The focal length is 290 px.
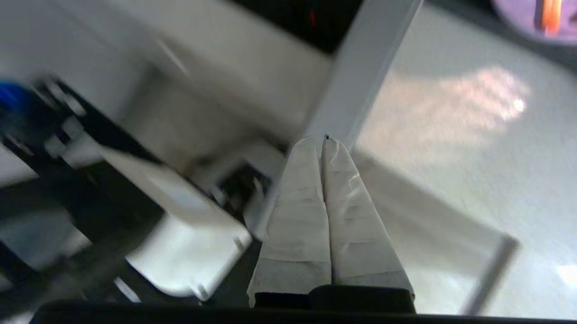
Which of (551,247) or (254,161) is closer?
(551,247)

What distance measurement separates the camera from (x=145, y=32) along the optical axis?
20.23 inches

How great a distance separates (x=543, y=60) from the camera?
0.436m

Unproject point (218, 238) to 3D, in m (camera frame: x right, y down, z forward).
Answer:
(-0.097, 0.103, 0.392)

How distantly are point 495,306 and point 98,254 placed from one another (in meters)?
0.509

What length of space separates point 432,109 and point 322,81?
6.96 inches

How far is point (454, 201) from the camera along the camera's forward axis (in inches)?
17.04

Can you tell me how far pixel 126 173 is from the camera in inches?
11.57

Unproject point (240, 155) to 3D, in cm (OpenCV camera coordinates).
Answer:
(-18.4, -3.0, 107.9)

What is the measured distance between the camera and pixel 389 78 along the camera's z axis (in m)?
0.458

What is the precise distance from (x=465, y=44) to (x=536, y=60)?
10.5 centimetres

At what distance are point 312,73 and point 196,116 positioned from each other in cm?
93.9

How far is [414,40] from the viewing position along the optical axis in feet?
1.507

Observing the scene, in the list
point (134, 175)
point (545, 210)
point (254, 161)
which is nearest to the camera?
point (134, 175)

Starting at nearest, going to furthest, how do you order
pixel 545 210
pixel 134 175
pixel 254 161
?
pixel 134 175, pixel 545 210, pixel 254 161

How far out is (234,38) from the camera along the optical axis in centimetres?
48.7

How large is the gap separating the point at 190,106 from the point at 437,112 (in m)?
1.101

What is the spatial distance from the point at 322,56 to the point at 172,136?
1.009 metres

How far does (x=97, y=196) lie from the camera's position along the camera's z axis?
0.267 m

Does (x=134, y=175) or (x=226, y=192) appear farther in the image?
(x=226, y=192)

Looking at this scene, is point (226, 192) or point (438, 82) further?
point (226, 192)

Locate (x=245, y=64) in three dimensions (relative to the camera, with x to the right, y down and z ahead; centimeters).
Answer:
(-7.4, -16.5, 48.1)

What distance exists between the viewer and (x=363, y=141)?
1.486ft
